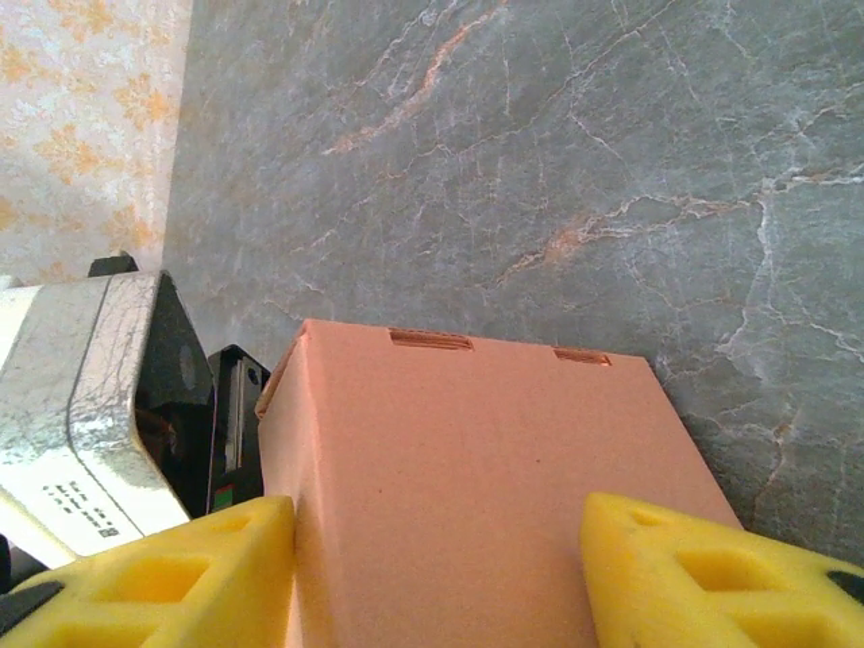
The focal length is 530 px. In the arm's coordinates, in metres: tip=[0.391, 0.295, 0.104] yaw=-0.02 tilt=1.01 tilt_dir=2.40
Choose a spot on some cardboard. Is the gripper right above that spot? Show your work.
Cardboard: at (439, 458)
Going straight down, the gripper lands at: (439, 518)
Gap right in the image ≈ 0.001 m
Gap up in the image ≈ 0.011 m
Image right, in the arm's axes = (cos(yaw), sin(yaw)) = (cos(-0.02), sin(-0.02)) = (1.000, -0.020)
Image up, in the arm's axes = (-sin(yaw), cos(yaw)) = (0.020, 1.000)
Move = gap right × image right + gap up × image up = 0.001 × (1.000, -0.020) + 0.011 × (0.020, 1.000) = (0.001, 0.011) m
Target = tip + move = (0.391, 0.295) + (0.001, 0.011) = (0.392, 0.306) m
Length of the move = √(0.001² + 0.011²) = 0.011 m
Lined up (within 0.02 m)? 0.011 < 0.02, so yes
